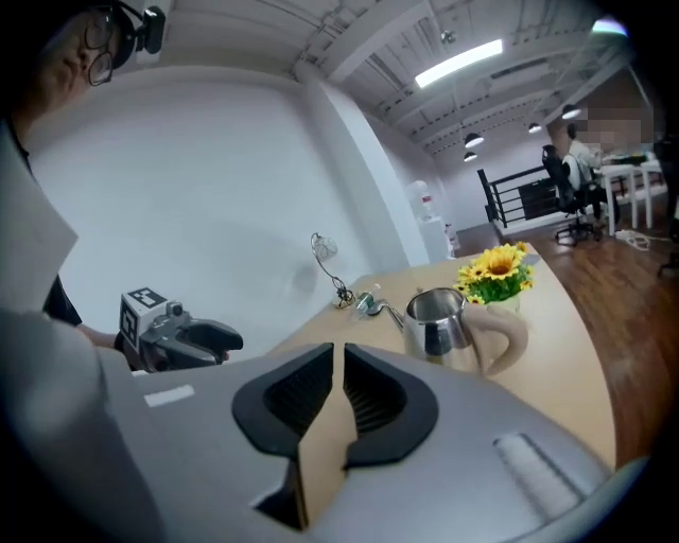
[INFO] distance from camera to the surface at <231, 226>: 0.664m
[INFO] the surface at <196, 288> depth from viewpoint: 0.525m
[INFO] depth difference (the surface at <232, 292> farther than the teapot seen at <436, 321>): 0.428m
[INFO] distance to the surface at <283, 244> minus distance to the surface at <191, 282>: 0.320m
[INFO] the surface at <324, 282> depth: 0.963m
